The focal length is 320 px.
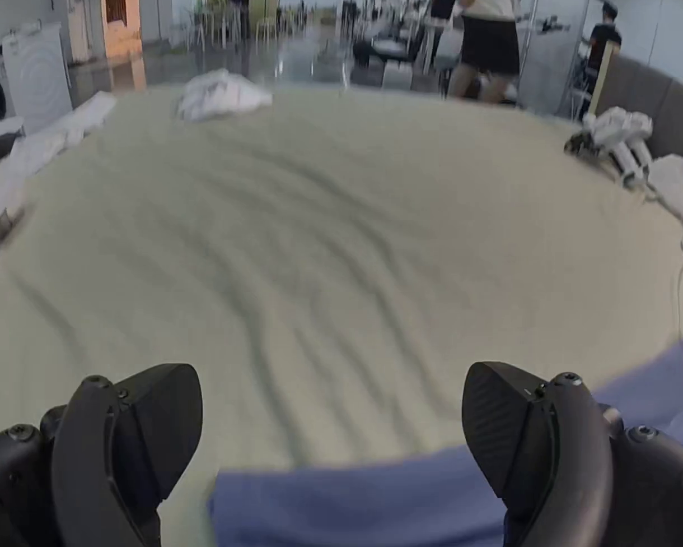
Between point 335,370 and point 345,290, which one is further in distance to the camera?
point 345,290

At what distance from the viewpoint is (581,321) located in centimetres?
30.5

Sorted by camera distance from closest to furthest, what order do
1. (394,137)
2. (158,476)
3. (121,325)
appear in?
(158,476) → (121,325) → (394,137)

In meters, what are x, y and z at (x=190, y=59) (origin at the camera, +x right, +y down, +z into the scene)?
(-2.290, -3.125, 3.641)

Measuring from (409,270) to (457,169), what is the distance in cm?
29.5

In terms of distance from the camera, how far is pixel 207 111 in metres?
0.625

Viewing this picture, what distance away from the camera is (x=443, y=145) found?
23.83 inches

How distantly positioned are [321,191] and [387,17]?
403.4 centimetres

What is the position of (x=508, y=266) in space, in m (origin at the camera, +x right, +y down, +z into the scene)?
(0.205, -0.003, 0.360)

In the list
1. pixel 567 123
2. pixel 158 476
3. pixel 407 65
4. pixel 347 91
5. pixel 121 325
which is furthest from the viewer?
pixel 407 65

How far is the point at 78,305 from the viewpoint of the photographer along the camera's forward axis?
0.837 feet

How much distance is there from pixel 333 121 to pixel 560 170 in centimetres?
54.8

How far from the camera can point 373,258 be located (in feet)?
1.147

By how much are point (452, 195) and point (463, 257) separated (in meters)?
0.141

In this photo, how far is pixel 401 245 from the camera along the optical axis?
36.8 centimetres

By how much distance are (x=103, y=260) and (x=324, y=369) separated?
0.278 m

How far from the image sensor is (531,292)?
33.2cm

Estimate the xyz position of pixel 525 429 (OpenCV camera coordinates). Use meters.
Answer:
(0.048, 0.043, 0.070)

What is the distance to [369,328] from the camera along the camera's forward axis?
285 mm

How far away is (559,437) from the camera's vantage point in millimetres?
55

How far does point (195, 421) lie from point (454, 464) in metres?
0.193

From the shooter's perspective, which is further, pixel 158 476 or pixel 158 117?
pixel 158 117

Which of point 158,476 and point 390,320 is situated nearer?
point 158,476
